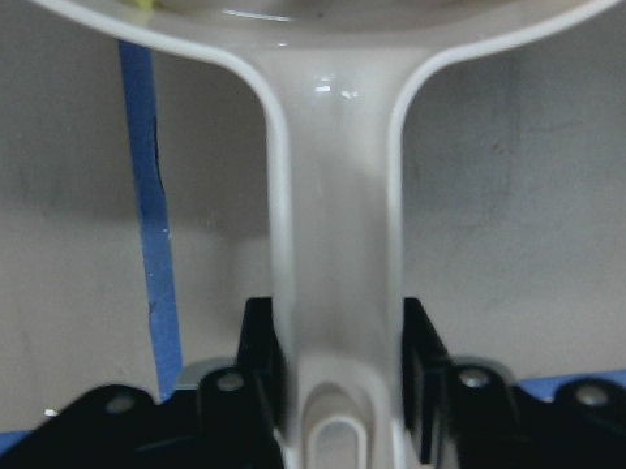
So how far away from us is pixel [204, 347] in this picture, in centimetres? 22.5 cm.
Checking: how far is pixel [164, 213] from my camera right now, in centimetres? 21.1 cm.
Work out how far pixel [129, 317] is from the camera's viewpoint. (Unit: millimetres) 217 mm.
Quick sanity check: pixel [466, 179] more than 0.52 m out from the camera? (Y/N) N.
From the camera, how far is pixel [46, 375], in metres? 0.218 m.
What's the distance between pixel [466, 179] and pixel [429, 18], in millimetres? 73 mm.
